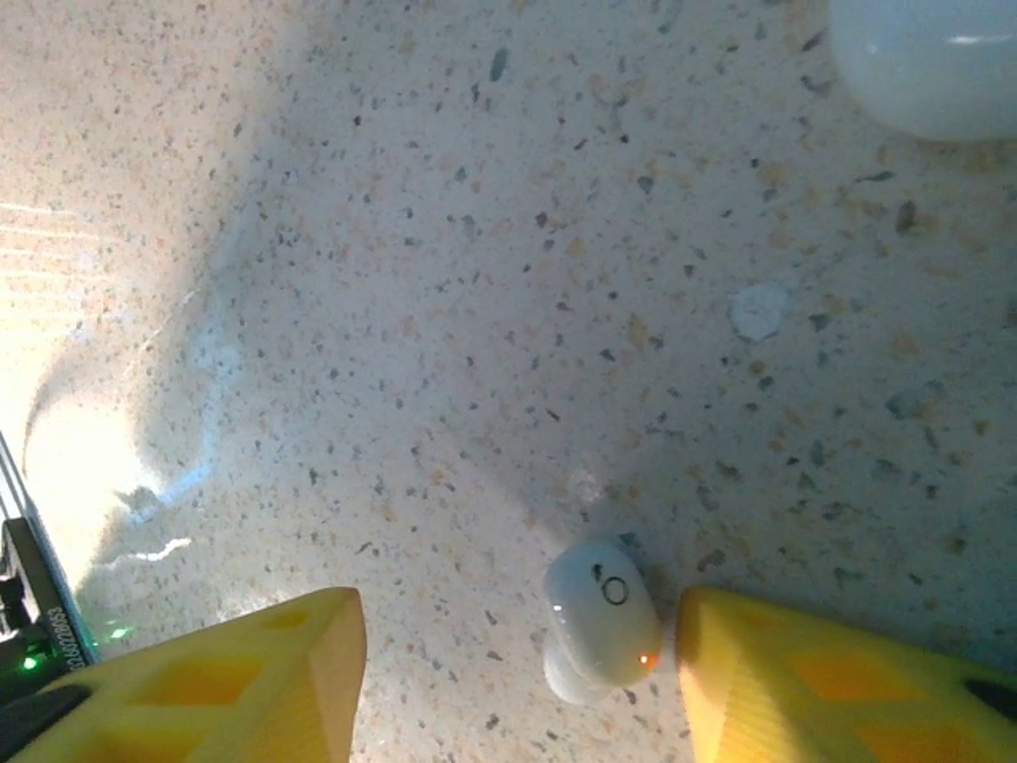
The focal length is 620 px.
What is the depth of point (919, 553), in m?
0.074
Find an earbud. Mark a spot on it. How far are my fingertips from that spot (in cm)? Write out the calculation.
Where the fingertips would meet: at (520, 619), depth ≈ 9.3 cm
Earbud: at (606, 627), depth ≈ 9.1 cm
Ahead = object depth - fingertip depth = 9.1 - 9.3 = -0.2 cm
Right of the fingertips ≈ 1.3 cm
Down from the fingertips ≈ 0.0 cm
Total distance = √(ahead² + right² + down²) = √((-0.2)² + 1.3² + 0.0²) = 1.3 cm
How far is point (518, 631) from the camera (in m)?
0.117
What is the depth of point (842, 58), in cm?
6.3
